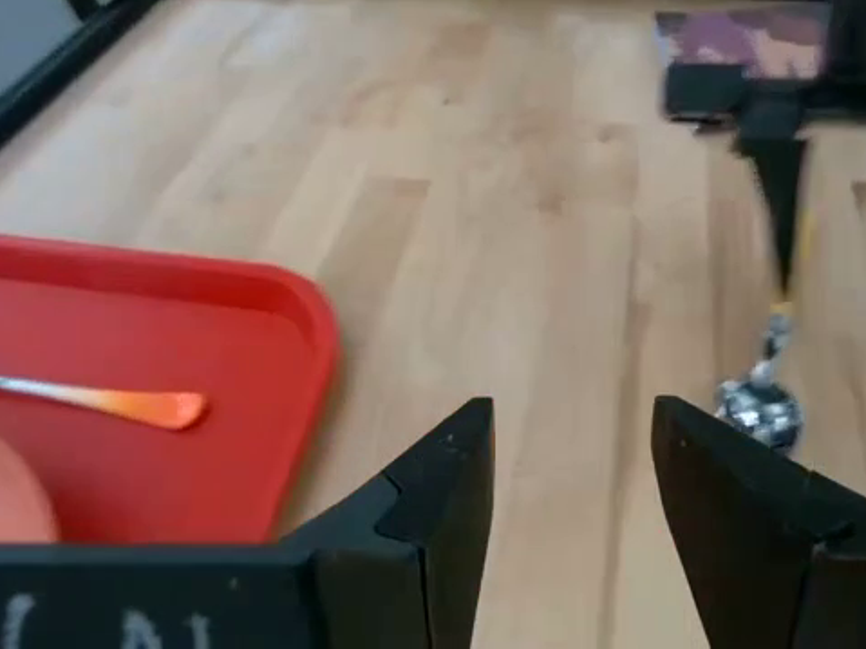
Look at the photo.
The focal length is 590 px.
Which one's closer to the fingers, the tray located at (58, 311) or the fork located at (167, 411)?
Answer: Looks like the fork.
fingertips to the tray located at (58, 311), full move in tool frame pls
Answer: Move 29.5 cm to the left, 5.8 cm down and 24.6 cm forward.
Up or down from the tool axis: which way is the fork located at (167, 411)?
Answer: Move the gripper down.
